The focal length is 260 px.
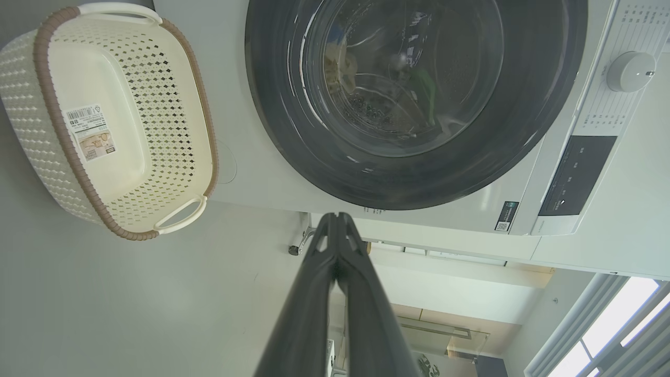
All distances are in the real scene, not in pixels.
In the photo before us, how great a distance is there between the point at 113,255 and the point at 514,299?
14.525 feet

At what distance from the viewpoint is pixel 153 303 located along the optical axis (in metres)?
0.527

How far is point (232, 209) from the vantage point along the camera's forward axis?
0.798m

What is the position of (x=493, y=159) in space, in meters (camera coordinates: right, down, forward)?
(0.245, -0.038, 0.389)

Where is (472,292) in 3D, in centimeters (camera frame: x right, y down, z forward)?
(194.2, 153.6, 355.5)

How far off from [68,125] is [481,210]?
678 millimetres

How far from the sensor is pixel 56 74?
0.328 metres

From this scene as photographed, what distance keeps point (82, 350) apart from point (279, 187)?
1.398 feet

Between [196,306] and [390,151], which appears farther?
[196,306]

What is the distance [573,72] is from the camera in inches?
13.05

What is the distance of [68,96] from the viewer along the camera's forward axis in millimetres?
344

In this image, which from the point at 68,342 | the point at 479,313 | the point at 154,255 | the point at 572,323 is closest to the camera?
the point at 68,342

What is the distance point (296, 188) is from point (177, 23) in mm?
368

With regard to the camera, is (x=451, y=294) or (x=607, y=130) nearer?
(x=607, y=130)

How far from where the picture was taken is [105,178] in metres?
0.406

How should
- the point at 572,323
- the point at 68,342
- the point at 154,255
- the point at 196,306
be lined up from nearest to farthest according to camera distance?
the point at 68,342 → the point at 154,255 → the point at 196,306 → the point at 572,323

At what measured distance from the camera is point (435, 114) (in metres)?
0.423

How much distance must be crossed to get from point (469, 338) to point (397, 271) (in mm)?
1623

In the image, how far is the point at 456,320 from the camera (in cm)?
381.4

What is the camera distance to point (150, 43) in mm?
366

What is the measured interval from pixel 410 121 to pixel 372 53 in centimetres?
12.9

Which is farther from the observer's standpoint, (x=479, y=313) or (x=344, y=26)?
(x=479, y=313)

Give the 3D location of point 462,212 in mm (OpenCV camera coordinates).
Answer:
(238, 54, 471)
